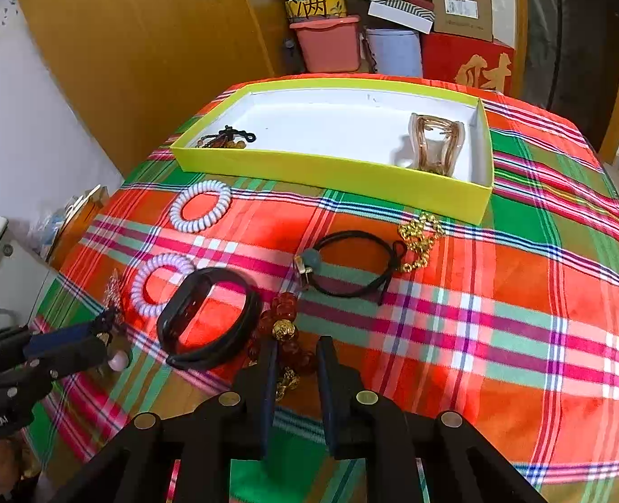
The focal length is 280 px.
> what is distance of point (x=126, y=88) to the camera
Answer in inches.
26
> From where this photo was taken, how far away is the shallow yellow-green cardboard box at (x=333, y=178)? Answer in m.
0.19
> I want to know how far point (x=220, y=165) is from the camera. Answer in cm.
23
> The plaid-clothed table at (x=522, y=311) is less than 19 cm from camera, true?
yes
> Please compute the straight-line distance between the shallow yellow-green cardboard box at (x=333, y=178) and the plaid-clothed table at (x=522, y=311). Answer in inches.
6
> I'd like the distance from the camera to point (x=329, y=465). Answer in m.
0.10
